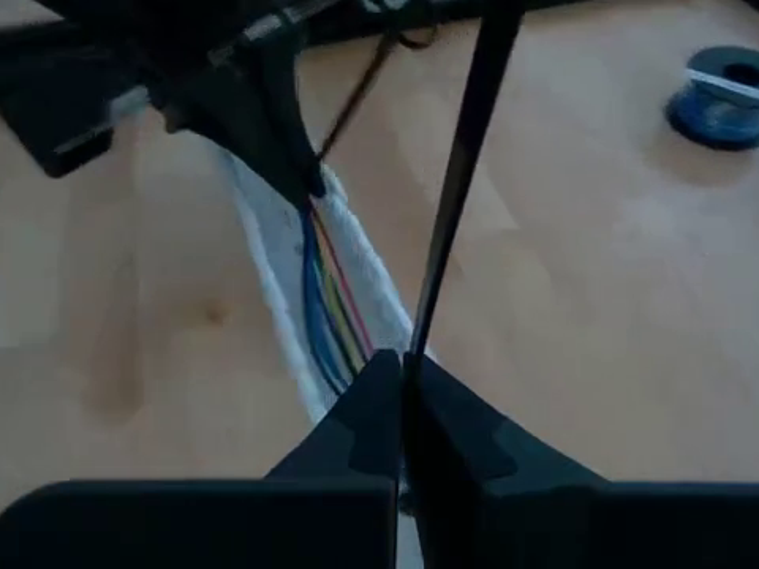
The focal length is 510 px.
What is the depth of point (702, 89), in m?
0.32
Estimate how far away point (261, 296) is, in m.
0.27
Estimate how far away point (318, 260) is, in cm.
27.1
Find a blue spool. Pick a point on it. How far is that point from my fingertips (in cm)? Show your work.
Where the fingertips would meet: at (402, 373), depth ~ 10.9 cm
Blue spool: at (743, 86), depth ~ 31.5 cm
Ahead = object depth - fingertip depth = 31.5 - 10.9 = 20.6 cm
Right of the fingertips ~ 23.2 cm
Down from the fingertips ~ -14.3 cm
Total distance = sqrt(ahead**2 + right**2 + down**2) = sqrt(20.6**2 + 23.2**2 + (-14.3)**2) = 34.2 cm
